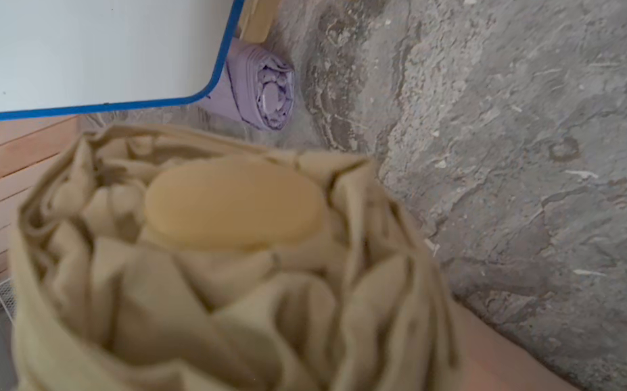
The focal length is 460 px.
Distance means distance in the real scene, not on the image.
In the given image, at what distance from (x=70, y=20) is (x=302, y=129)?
20.2 centimetres

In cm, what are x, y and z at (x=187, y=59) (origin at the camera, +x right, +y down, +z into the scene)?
(-7.7, -7.7, 25.7)

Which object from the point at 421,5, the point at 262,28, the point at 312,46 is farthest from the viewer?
the point at 312,46

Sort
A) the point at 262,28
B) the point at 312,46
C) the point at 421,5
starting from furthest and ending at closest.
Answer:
the point at 312,46, the point at 421,5, the point at 262,28

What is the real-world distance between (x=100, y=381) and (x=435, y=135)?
27.5cm

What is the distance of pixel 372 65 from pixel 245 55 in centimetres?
8.6

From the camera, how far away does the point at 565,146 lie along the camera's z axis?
266 mm

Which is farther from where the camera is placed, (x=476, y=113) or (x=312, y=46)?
(x=312, y=46)

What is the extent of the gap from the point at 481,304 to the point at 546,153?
11.3 centimetres

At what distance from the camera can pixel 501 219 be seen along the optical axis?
0.305 m

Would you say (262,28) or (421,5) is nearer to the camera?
(262,28)

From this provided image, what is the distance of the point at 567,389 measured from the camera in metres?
0.321

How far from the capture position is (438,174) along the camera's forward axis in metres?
0.315

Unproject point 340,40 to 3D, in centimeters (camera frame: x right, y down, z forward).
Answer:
(1.6, -9.9, 30.8)

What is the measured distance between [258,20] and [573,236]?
20.1 cm

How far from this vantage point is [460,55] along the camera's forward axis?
0.891 feet

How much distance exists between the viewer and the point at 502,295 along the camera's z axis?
0.330 metres

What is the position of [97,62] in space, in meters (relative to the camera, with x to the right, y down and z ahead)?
(-0.120, -0.069, 0.227)

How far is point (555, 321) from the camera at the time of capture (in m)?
0.317

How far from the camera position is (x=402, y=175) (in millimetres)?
331

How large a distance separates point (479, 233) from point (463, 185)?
0.102ft

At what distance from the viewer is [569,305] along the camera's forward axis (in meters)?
0.307

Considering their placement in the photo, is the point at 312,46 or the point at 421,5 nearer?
the point at 421,5
